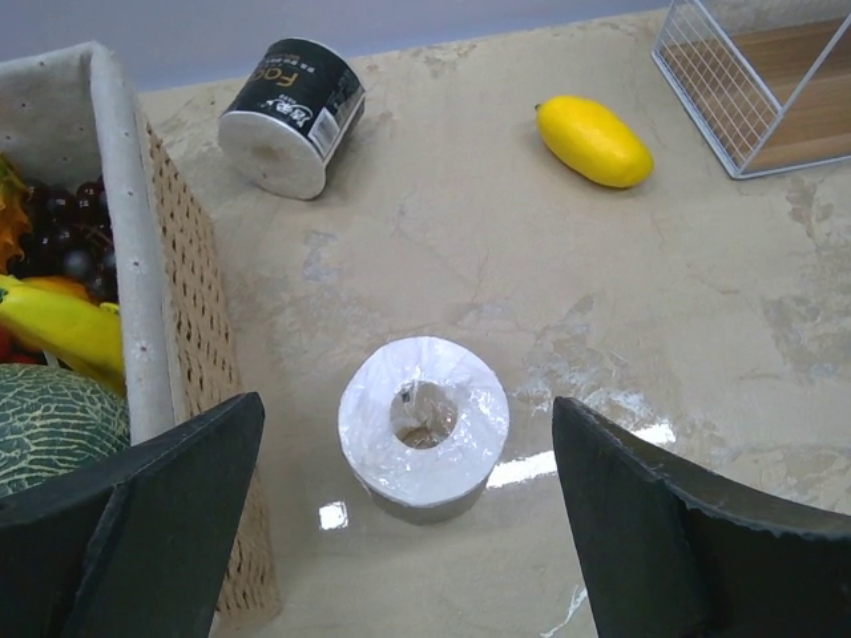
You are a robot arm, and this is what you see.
If a robot asked for the item further left, in the camera's view, chose wrongly, which did it take, the black roll or the yellow fruit at <595, 140>? The yellow fruit
If the photo were rotated 90 degrees clockwise, would the black roll appear above or below the yellow fruit at <595, 140>? Above
